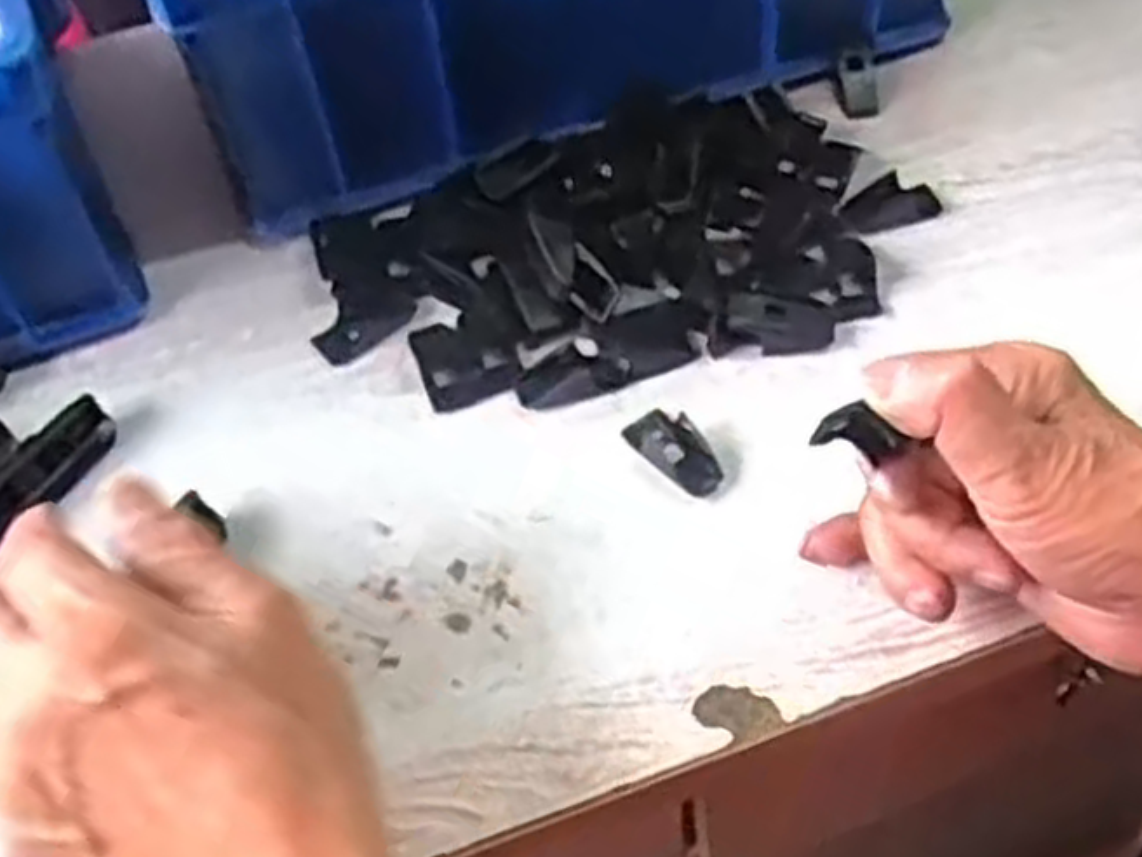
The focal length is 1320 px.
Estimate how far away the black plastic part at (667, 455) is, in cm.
47.1
